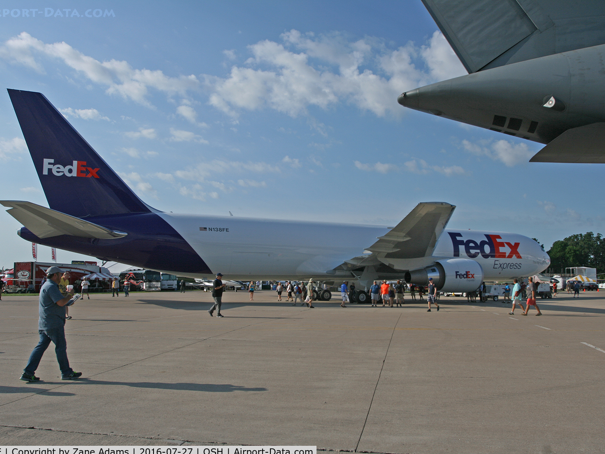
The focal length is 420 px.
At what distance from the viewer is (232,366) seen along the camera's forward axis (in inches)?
230

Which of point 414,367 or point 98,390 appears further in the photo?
point 414,367

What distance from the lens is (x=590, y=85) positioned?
3.73 meters

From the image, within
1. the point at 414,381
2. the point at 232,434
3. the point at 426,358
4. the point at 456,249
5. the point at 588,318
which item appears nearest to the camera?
the point at 232,434

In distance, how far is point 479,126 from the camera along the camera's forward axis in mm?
4241

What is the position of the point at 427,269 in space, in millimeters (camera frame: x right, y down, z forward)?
(5846, 1993, 19563)

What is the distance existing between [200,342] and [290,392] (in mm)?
3928

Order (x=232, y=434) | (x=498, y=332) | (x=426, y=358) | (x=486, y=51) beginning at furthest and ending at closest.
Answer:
(x=498, y=332)
(x=426, y=358)
(x=486, y=51)
(x=232, y=434)

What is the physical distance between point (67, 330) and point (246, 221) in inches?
447

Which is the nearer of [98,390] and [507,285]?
[98,390]

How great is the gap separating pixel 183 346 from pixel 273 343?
1.63 m

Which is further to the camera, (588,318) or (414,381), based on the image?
(588,318)

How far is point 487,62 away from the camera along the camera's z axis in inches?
165

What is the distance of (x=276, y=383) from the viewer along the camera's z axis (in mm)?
4903

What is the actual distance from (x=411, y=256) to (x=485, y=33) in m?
16.1

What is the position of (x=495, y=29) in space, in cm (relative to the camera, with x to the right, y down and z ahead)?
(193, -197, 417)

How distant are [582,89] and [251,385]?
14.8 feet

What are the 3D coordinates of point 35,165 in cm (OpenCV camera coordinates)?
(-1079, -250, 1716)

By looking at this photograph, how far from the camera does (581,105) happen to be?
12.4ft

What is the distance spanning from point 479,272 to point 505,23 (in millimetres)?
17314

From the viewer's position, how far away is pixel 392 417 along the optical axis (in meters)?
3.70

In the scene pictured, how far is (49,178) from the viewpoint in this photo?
17.3 m

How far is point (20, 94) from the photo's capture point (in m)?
16.6
